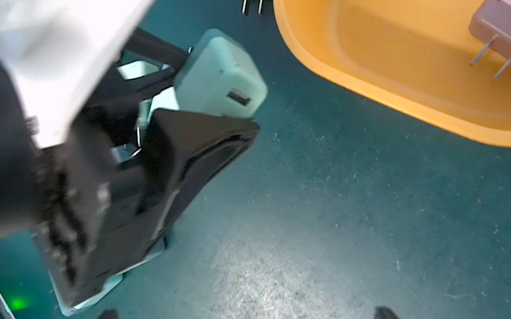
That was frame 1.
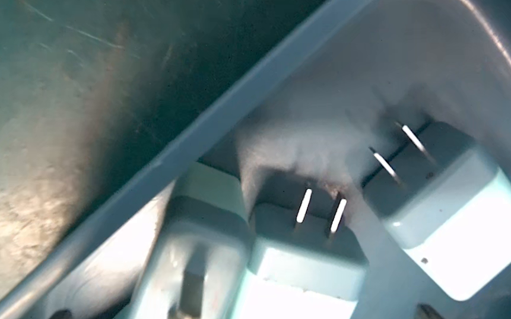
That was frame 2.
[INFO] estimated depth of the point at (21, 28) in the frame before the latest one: 9.8 cm
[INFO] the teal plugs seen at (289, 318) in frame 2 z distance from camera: 15.2 cm
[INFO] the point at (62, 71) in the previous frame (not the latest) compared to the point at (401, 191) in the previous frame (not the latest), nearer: The point at (62, 71) in the previous frame (not the latest)
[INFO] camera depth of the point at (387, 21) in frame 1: 25.0 cm
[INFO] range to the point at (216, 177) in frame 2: 15.1 cm
